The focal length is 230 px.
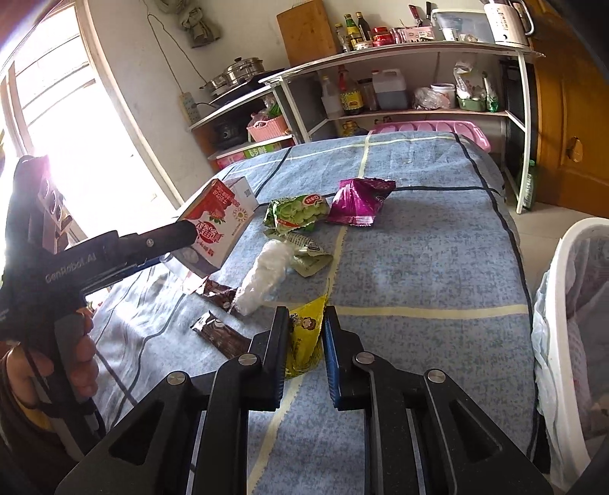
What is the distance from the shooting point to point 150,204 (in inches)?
68.82

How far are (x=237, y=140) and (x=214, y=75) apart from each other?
0.63m

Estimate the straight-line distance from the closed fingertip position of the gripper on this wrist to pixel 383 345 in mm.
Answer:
54

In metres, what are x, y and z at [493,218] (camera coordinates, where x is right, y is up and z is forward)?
(0.178, 0.035, 0.163)

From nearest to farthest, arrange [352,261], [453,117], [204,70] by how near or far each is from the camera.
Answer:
[352,261] → [453,117] → [204,70]

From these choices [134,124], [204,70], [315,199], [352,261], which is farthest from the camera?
[204,70]

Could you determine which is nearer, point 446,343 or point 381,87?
point 446,343

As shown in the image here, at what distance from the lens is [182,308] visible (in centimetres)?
23.3

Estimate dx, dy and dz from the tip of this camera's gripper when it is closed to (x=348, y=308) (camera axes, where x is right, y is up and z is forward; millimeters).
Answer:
(32, -2, 37)

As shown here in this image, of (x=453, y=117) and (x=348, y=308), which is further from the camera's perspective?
(x=453, y=117)

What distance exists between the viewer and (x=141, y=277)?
1.050 ft

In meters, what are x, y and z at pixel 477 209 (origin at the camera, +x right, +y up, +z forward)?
(0.169, 0.045, 0.177)

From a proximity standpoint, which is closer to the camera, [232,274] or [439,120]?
[232,274]

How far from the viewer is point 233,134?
123.7 centimetres

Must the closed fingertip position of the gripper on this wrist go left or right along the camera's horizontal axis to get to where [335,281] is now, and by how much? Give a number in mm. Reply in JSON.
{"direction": "right", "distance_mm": 25}

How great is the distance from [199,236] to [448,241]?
0.20 m

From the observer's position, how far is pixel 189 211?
6.38 inches

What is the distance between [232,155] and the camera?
4.297ft

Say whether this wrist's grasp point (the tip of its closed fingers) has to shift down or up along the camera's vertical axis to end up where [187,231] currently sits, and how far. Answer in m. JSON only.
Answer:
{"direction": "up", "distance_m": 0.054}

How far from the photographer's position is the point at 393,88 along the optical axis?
85.6 centimetres

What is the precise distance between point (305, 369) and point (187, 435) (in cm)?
6.4

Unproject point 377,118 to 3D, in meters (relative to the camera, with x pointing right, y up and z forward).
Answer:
(0.399, 0.738, 1.056)

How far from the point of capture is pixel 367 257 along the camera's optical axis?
19.1 cm

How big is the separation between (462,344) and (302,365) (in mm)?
99

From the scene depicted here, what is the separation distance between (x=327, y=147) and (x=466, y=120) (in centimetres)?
97.3

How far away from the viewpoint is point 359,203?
207 millimetres

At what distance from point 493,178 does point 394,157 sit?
151 mm
